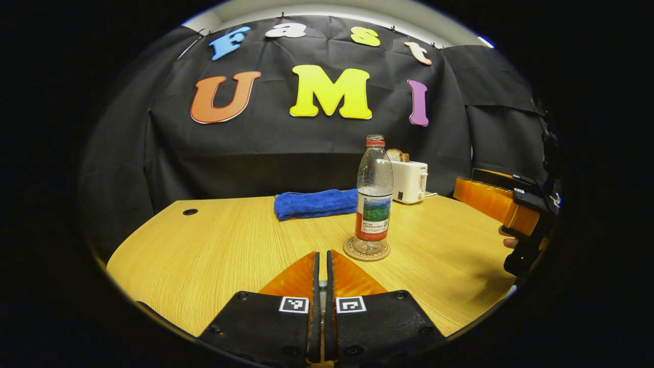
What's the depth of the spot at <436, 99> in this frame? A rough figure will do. The spot at <436, 99> sits about 25 in away.
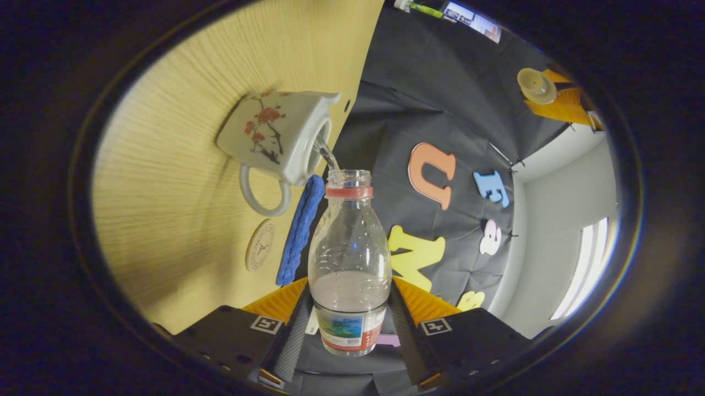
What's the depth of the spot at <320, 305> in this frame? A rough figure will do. The spot at <320, 305> sits about 4 in away.
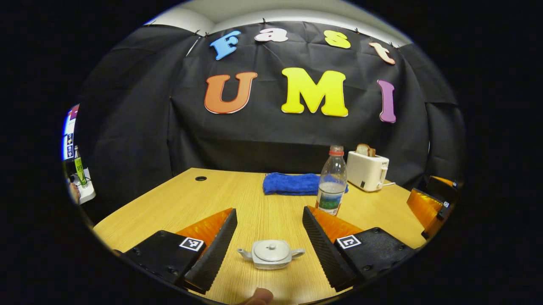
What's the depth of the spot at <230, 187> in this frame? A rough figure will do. The spot at <230, 187> sits about 19 in away.
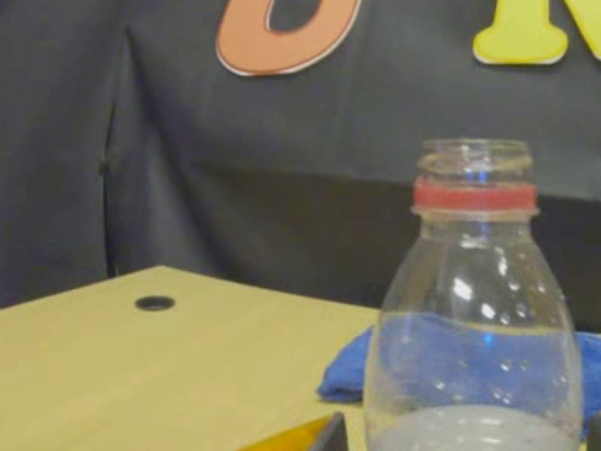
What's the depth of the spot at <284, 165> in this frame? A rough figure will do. The spot at <284, 165> sits about 28 in away.
